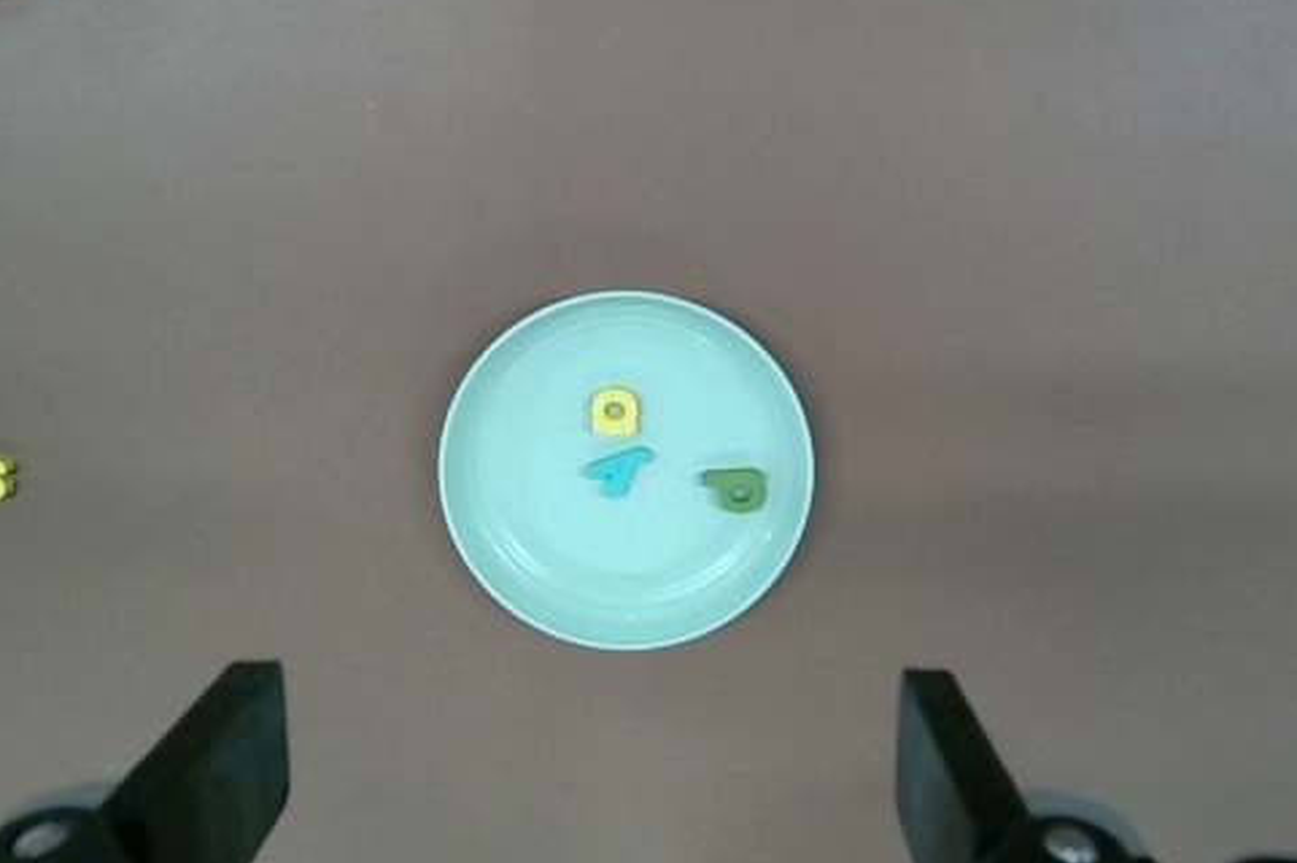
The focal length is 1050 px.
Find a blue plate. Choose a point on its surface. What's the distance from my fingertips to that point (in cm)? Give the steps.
Where the fingertips would meet: pixel (601, 691), depth ≈ 16.4 cm
Blue plate: pixel (624, 470), depth ≈ 57.0 cm
Forward = object depth − fingertip depth = 57.0 − 16.4 = 40.6 cm
Right of the fingertips ≈ -1.4 cm
Down from the fingertips ≈ 2.7 cm
Distance = √(forward² + right² + down²) = √(40.6² + (-1.4)² + 2.7²) = 40.7 cm
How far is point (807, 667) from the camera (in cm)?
59.5
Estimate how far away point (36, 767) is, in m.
0.611
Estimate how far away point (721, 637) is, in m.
0.593
